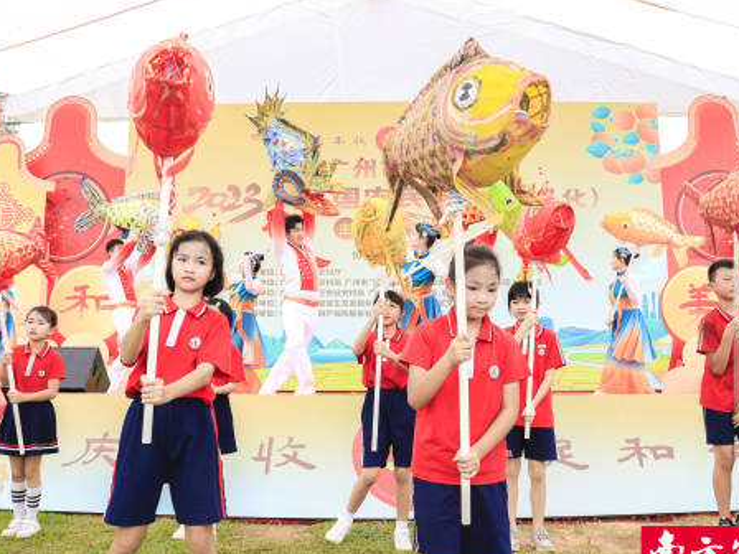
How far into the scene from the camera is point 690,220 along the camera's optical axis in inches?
345

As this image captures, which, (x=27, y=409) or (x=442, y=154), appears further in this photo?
(x=27, y=409)

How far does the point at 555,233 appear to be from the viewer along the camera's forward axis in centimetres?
362

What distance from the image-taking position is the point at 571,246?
8386 millimetres

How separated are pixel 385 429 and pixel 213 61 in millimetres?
7125

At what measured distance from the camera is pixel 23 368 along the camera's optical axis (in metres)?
3.73

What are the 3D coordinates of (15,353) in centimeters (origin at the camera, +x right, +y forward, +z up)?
(-205, 380, -44)

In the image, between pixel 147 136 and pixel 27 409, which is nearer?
pixel 147 136

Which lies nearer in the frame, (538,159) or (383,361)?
(383,361)

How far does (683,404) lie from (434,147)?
297cm

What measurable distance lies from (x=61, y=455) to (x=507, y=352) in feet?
10.3

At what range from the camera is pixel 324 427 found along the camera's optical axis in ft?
13.5

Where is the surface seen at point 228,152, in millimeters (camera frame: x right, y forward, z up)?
(-1817, 8437, 1605)

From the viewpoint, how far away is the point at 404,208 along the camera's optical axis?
7.97 metres

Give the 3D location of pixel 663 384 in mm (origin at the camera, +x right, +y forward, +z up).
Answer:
(3483, 7976, -1275)

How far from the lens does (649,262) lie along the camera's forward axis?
337 inches

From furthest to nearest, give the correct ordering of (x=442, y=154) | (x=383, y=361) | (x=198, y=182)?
1. (x=198, y=182)
2. (x=383, y=361)
3. (x=442, y=154)

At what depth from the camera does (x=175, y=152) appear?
252cm

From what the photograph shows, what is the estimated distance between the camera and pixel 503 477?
2.09 metres

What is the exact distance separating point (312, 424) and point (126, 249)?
4.19 metres

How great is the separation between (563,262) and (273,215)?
13.6ft

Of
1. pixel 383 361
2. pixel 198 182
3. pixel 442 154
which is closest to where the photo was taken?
pixel 442 154

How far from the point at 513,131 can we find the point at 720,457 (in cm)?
246
